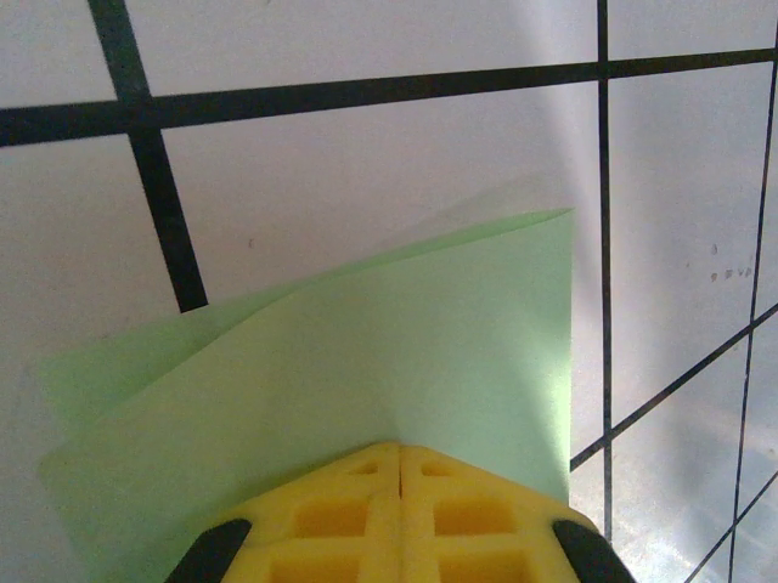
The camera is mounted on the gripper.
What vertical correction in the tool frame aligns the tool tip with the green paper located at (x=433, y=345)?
up 0.021 m
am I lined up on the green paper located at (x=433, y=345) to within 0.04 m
yes
